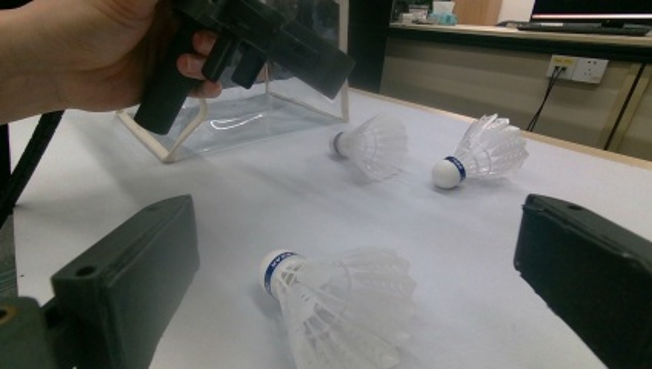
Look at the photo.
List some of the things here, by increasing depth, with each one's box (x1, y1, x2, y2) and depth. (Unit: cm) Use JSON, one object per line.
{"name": "white shuttlecock", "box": [432, 114, 529, 189], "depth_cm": 29.0}
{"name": "white shuttlecock", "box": [331, 115, 408, 180], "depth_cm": 32.4}
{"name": "black keyboard", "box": [517, 23, 650, 37], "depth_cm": 118.4}
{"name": "white power outlet", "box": [572, 58, 607, 83], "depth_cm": 119.3}
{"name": "white power outlet", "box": [546, 55, 578, 80], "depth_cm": 122.4}

